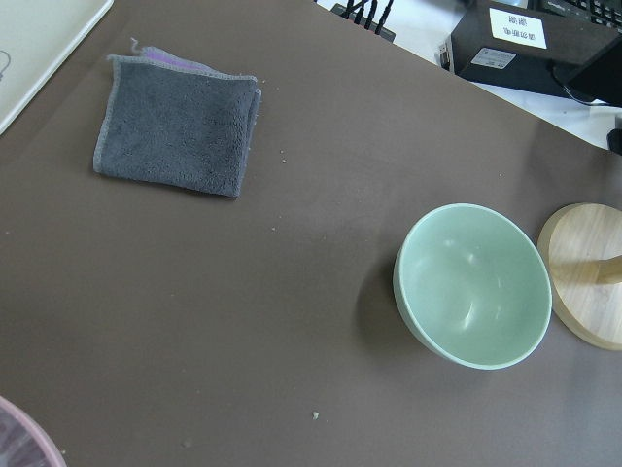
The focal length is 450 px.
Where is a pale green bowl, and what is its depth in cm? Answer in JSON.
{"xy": [471, 287], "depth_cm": 40.5}
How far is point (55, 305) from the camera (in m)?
0.338
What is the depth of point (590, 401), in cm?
41.1
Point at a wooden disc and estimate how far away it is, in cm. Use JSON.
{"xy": [581, 235], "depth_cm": 45.4}
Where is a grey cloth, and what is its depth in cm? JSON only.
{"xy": [178, 125], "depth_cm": 39.7}
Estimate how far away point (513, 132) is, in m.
0.492
